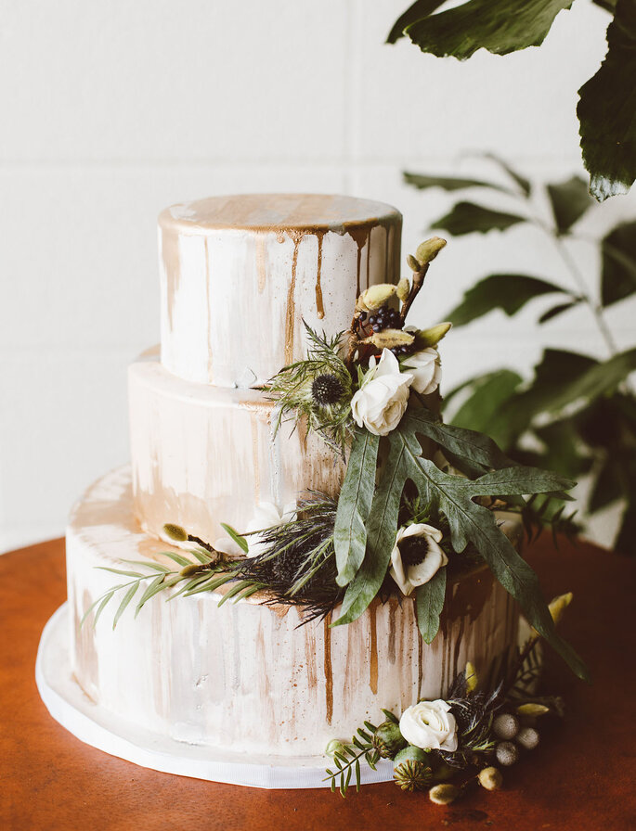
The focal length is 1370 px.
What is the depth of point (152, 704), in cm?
86.1
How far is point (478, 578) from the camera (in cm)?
84.2
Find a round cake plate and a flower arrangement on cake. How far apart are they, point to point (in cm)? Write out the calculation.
Round cake plate: pixel (161, 745), depth ≈ 85.0 cm
Flower arrangement on cake: pixel (391, 539), depth ≈ 79.2 cm
Offset across the image ≈ 19.2 cm
Depth offset = 85.0 − 79.2 = 5.8 cm
Distance = √(offset across the image² + depth offset²) = √(19.2² + 5.8²) = 20.1 cm
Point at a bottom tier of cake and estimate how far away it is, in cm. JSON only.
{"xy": [256, 650], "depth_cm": 82.5}
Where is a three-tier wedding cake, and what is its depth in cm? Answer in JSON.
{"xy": [238, 478], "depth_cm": 84.1}
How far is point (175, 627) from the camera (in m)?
0.838
